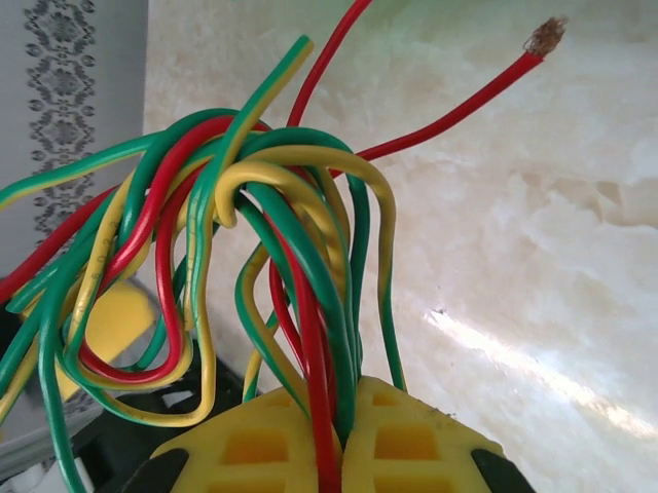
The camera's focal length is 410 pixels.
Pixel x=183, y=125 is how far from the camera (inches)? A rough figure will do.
Approximately 3 inches.
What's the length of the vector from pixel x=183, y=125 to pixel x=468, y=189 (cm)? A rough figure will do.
I get 20 centimeters.
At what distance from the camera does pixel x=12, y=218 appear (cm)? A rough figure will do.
Estimated at 50 centimeters.
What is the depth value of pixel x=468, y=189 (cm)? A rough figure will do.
About 25 centimeters.
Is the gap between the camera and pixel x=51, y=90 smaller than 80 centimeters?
Yes.
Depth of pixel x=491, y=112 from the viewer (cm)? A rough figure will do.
About 23 centimeters.
